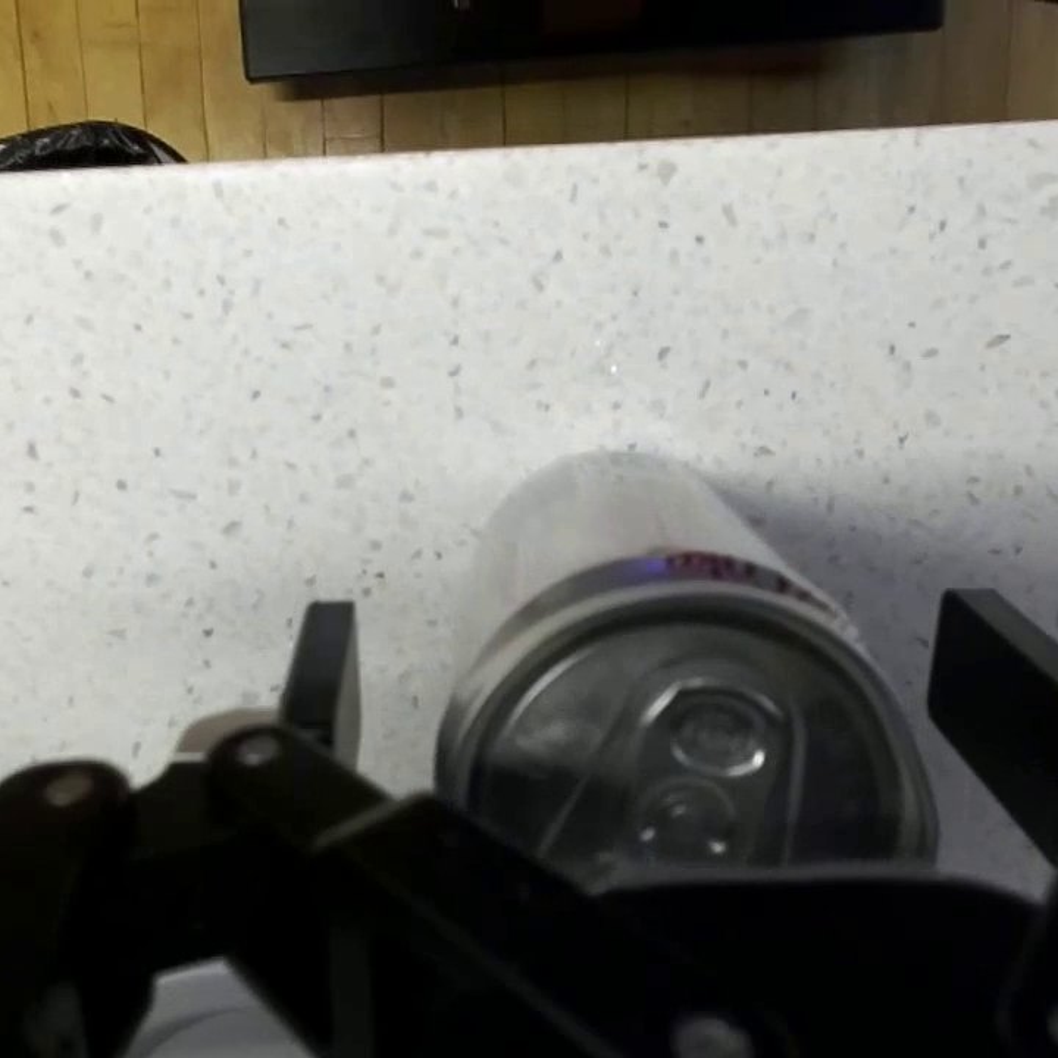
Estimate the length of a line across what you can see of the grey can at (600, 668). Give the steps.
Actual span ≈ 4.6 cm
Endpoints: (458, 680), (862, 647)
Apparent span = sqrt((862 - 458)^2 + (680 - 647)^2) = 405 px
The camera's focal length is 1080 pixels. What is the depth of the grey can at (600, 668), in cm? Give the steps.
Depth = focal length * actual span / apparent span = 1080 * 4.6 / 405 = 12.3 cm
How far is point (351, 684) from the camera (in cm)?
14.2
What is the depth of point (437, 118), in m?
0.990
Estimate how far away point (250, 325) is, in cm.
21.2
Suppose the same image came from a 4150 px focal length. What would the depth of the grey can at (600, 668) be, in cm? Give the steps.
Depth = focal length * actual span / apparent span = 4150 * 4.6 / 405 = 47.1 cm
